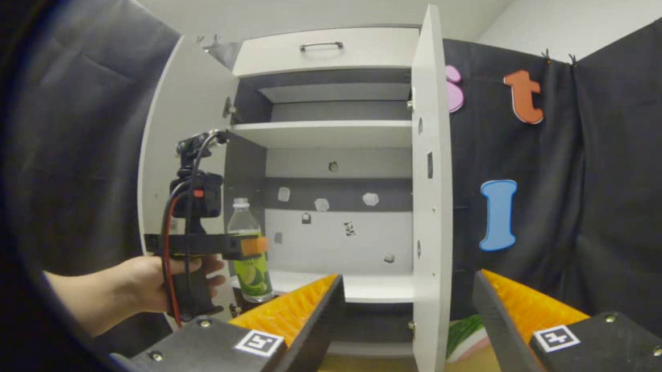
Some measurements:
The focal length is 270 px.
[request] Would you say the surface at (613,242) sits under 300 mm away from the camera?
A. No
B. Yes
[reply] A.
[request] the depth at the surface at (576,45)?
A. 1323 mm
B. 684 mm
[reply] B.
[request] The surface at (547,121) — depth?
A. 242 mm
B. 759 mm
C. 429 mm
D. 1343 mm
[reply] B.
